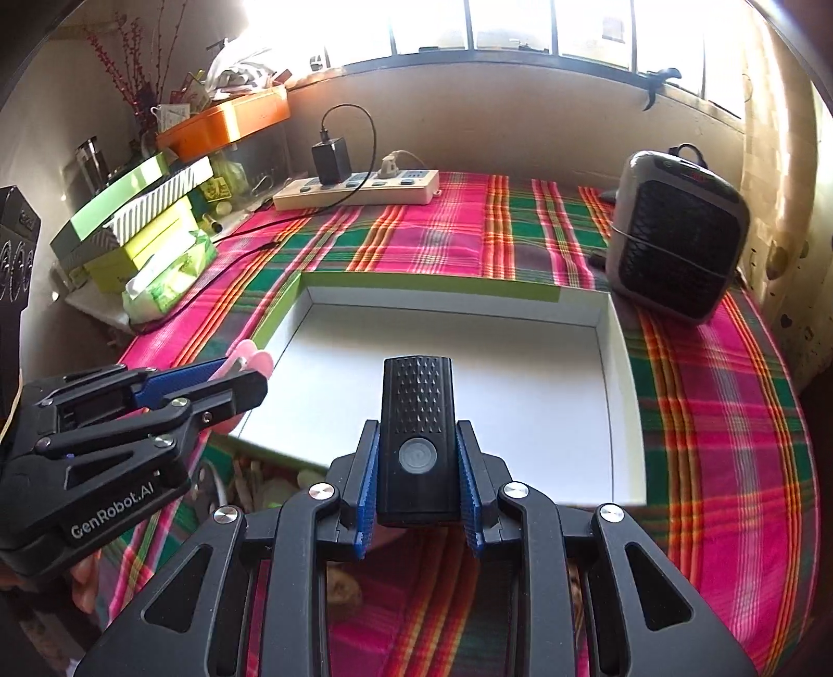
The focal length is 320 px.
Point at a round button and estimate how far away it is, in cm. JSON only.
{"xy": [417, 454], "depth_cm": 10.1}
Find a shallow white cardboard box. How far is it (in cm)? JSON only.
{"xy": [545, 391], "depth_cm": 18.8}
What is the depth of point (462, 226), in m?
0.33
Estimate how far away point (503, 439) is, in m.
0.17
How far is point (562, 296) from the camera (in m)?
0.20
